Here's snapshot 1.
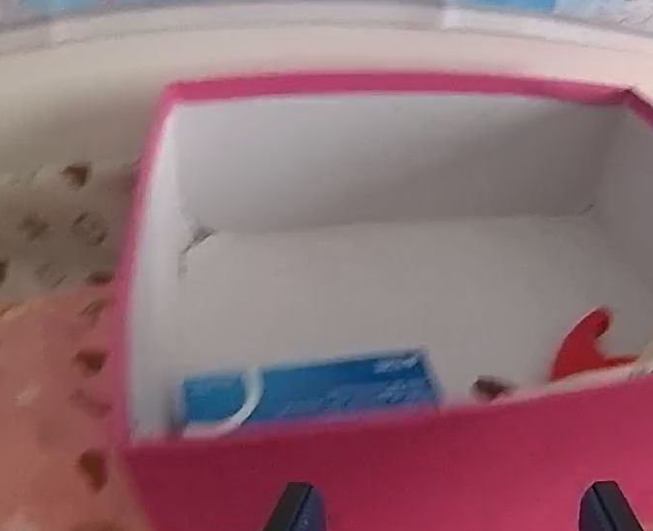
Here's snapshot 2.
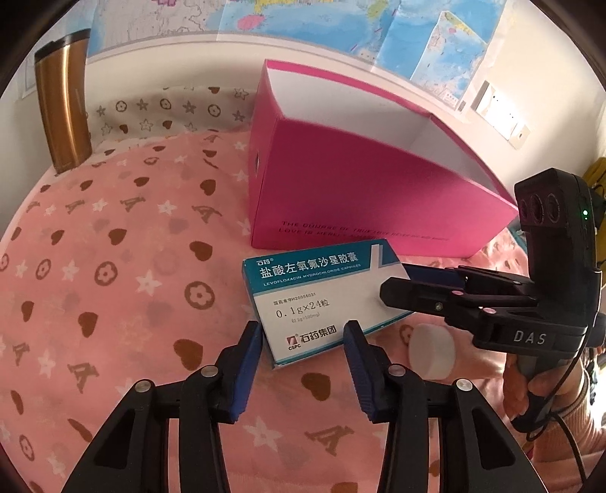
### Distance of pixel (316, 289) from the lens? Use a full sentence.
From the lens, pixel (316, 289) is about 13.7 centimeters away.

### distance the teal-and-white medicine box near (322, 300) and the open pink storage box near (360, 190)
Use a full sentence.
A string stretched from the teal-and-white medicine box near (322, 300) to the open pink storage box near (360, 190) would measure 7.3 centimeters.

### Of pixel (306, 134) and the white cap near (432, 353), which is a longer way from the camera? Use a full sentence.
Of pixel (306, 134) and the white cap near (432, 353), the one sitting further away is the white cap near (432, 353).

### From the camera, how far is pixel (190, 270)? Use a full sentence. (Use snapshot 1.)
Measured from the camera, pixel (190, 270) is 34.7 centimeters away.

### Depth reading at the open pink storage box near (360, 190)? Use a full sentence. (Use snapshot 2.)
Seen from the camera, the open pink storage box near (360, 190) lies at a depth of 14.1 centimeters.

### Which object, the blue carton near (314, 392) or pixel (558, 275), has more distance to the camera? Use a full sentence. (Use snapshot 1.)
Of the two, the blue carton near (314, 392) and pixel (558, 275), the farther is pixel (558, 275).

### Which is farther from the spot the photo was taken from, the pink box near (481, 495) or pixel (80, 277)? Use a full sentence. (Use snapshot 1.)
Between the pink box near (481, 495) and pixel (80, 277), the object deeper in the scene is pixel (80, 277).

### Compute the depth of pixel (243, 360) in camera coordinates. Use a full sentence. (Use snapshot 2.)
Measured from the camera, pixel (243, 360) is 8.5 centimeters away.

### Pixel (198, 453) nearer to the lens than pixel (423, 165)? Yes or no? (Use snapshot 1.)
yes

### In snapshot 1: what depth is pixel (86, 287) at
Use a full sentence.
Pixel (86, 287) sits 35.7 centimeters from the camera.

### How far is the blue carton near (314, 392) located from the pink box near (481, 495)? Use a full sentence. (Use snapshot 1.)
The distance from the blue carton near (314, 392) to the pink box near (481, 495) is 9.3 centimeters.

